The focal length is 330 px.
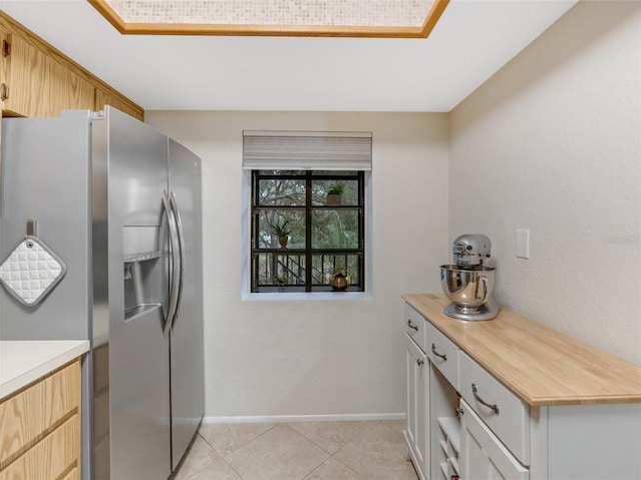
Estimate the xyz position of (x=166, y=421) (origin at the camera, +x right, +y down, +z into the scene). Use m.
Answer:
(-0.77, 0.91, 1.66)

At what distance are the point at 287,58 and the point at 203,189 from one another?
43.8 inches

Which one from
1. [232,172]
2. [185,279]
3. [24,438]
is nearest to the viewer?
[24,438]

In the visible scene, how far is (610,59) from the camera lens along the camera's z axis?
1090 millimetres

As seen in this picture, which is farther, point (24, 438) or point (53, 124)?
point (53, 124)

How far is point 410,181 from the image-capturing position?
2392 mm

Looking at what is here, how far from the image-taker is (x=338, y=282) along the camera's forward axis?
102 inches

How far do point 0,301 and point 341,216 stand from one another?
6.70 ft

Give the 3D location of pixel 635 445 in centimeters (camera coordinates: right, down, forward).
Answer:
(79, 51, 83)

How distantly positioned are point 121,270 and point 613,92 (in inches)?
72.6

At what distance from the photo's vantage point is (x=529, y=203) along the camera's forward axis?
1507 millimetres

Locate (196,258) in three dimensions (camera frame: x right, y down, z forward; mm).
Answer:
(-799, 116, 2143)

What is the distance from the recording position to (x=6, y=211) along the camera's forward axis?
49.3 inches

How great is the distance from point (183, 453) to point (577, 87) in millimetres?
2547

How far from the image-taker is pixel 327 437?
2.20 m

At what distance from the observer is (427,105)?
222 cm

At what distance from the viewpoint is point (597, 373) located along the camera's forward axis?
3.06 ft

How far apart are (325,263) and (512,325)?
154 centimetres

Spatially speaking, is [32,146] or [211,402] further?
[211,402]

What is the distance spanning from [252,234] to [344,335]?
41.5 inches

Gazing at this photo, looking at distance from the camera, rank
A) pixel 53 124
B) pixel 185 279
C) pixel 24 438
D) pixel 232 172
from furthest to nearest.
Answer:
pixel 232 172 > pixel 185 279 > pixel 53 124 > pixel 24 438

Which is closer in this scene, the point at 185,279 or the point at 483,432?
the point at 483,432

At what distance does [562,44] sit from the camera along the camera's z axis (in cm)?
130
